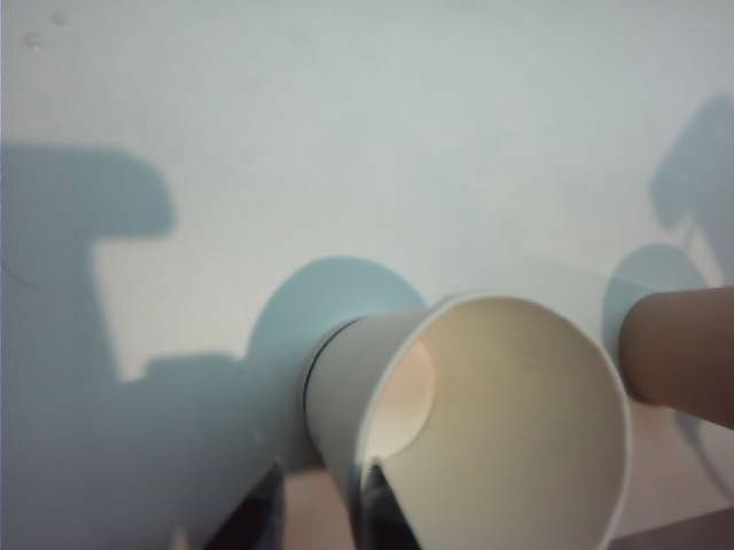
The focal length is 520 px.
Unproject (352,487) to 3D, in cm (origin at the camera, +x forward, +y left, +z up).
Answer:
(10.2, 0.5, -4.1)

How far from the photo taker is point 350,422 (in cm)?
11.8

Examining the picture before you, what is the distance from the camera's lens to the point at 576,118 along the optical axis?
23.9cm

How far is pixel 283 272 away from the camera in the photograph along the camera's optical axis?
184 millimetres

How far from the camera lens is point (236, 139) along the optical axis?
0.178m

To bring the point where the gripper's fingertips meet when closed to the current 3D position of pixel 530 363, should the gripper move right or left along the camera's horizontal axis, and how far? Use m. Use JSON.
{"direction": "right", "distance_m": 0.053}

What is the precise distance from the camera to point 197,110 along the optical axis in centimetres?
17.3

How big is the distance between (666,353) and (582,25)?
0.152 meters

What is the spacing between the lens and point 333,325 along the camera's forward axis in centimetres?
19.1

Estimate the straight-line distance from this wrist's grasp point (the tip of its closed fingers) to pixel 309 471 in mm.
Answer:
99

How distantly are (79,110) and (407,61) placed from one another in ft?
0.385

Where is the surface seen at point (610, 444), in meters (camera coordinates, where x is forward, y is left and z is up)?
(0.132, -0.059, -0.042)

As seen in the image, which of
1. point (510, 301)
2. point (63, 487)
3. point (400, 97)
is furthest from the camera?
point (400, 97)

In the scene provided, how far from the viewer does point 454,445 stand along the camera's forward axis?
17.9 centimetres

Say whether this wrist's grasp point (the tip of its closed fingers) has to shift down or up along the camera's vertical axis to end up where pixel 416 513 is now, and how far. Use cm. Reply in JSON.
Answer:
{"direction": "down", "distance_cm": 3.4}

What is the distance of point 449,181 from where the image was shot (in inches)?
8.33

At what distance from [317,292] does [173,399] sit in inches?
2.32

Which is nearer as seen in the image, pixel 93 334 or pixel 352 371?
pixel 352 371

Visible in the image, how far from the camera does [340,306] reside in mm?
192

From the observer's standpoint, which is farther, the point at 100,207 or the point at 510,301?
the point at 100,207

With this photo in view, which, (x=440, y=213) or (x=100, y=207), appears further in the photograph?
(x=440, y=213)

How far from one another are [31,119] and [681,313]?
247 millimetres

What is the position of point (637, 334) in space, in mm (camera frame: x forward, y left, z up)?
(235, -117, -26)

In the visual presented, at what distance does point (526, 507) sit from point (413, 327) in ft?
0.213

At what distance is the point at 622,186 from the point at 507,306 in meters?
0.155

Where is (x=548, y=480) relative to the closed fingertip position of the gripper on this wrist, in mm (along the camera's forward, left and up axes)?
(48, -56, -18)

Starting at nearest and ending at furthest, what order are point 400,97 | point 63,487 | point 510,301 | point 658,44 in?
point 510,301, point 63,487, point 400,97, point 658,44
